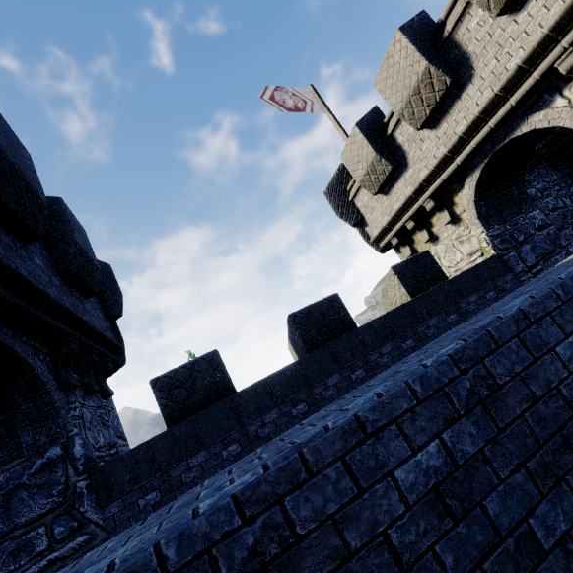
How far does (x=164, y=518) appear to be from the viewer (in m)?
2.11

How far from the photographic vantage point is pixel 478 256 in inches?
339

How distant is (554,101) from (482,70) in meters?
1.48

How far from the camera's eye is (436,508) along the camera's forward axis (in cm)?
206

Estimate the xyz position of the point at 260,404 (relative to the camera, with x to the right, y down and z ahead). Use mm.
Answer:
(-442, 2077, 5515)

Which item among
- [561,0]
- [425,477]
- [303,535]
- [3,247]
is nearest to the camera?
[303,535]

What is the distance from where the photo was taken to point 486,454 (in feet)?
7.41

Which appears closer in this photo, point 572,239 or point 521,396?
point 521,396

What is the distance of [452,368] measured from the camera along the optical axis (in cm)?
247

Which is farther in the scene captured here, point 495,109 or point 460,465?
point 495,109

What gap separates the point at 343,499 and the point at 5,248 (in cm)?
522

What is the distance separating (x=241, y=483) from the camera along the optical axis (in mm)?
1947

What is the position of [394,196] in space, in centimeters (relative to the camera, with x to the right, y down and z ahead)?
(340, -279, 984)

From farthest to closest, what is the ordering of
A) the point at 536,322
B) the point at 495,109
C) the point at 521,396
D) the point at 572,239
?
the point at 572,239
the point at 495,109
the point at 536,322
the point at 521,396

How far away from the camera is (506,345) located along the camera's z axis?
264 centimetres

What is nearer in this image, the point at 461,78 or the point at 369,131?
the point at 461,78

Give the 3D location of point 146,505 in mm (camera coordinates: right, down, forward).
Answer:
(-2078, 3261, 4693)

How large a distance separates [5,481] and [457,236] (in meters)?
10.8

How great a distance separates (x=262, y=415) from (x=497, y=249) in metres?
7.04

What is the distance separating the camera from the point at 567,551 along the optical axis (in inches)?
82.8

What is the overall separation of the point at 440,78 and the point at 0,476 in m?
10.6

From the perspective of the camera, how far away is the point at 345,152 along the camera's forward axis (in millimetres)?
10288

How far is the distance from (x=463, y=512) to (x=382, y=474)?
0.60m
